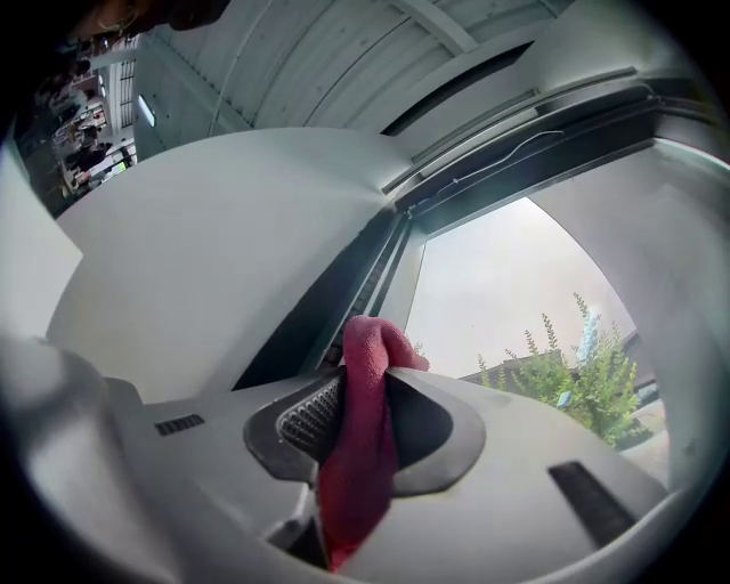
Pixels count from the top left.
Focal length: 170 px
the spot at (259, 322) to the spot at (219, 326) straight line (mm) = 36
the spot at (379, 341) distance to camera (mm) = 109
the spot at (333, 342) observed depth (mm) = 143
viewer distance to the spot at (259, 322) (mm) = 143
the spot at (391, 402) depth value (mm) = 96
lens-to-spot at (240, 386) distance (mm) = 112
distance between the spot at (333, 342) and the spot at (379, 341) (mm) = 52
